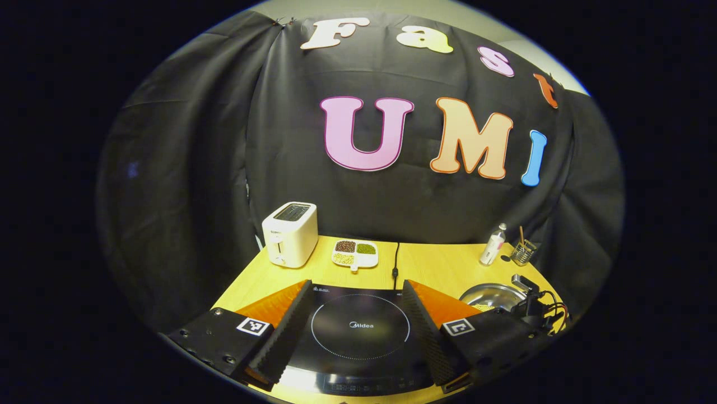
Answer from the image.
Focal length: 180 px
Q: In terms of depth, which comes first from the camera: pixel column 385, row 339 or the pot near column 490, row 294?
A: Pixel column 385, row 339
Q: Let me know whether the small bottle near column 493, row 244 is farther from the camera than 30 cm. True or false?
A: True
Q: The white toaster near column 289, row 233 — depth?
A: 44.1 cm
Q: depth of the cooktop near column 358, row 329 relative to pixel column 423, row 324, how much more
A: 17.5 cm
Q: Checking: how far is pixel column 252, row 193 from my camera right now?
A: 69.8 cm
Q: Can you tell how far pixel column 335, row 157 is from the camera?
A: 59.5 cm
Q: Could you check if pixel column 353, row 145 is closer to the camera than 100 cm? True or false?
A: True
